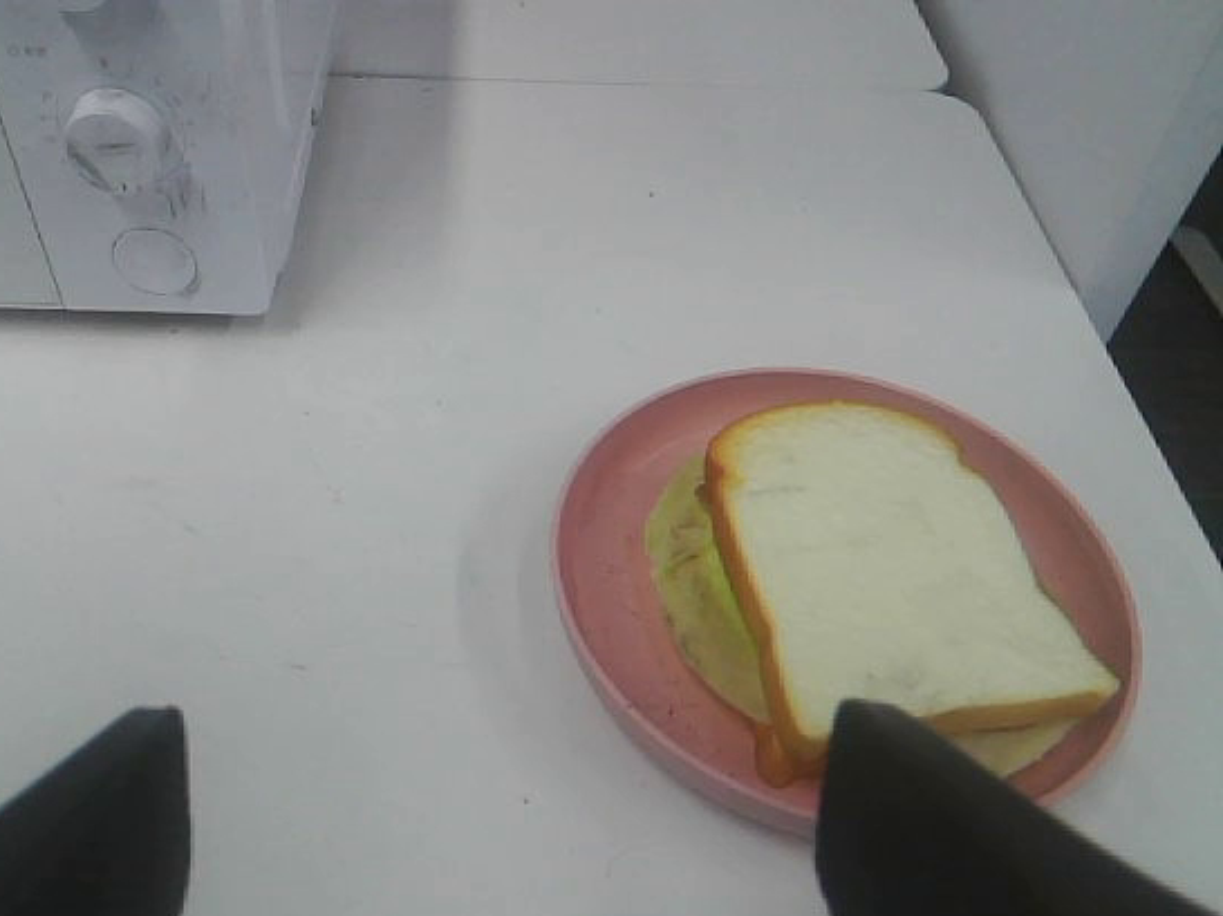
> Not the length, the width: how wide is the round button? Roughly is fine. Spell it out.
Four centimetres.
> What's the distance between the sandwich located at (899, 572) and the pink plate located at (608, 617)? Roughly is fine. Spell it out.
Ten centimetres.
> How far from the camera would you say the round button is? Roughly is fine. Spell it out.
Forty-nine centimetres.
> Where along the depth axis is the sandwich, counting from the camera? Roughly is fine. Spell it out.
Thirty-eight centimetres.
